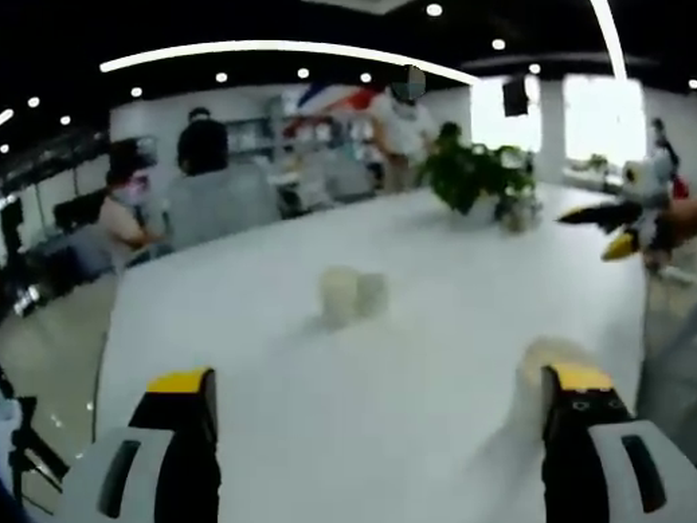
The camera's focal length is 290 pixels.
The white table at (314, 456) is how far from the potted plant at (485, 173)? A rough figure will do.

approximately 81 cm

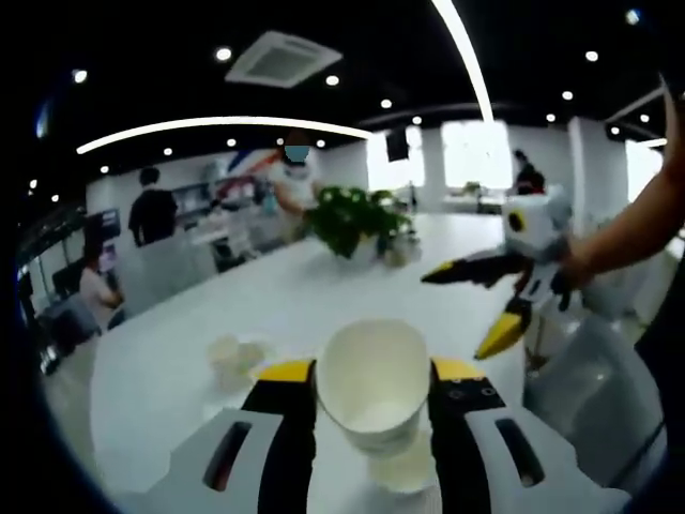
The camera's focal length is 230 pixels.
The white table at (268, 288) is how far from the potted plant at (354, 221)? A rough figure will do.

approximately 39 cm

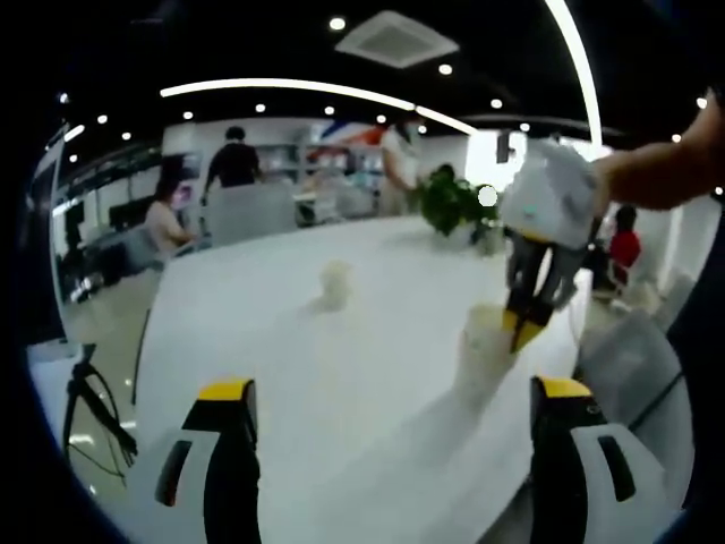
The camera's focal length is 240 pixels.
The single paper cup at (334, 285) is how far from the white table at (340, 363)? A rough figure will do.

approximately 17 cm

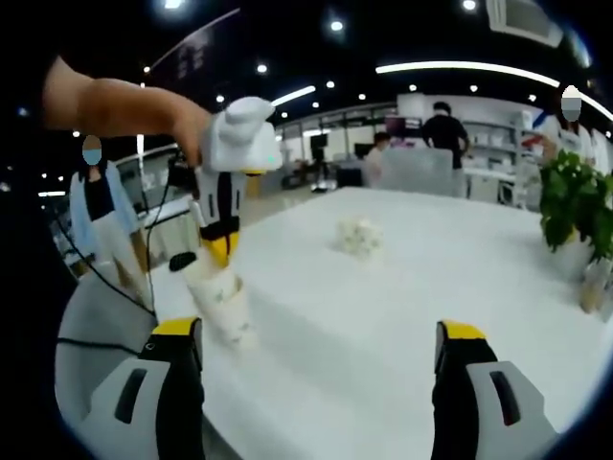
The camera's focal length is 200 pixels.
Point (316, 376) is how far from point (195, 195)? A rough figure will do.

approximately 26 cm

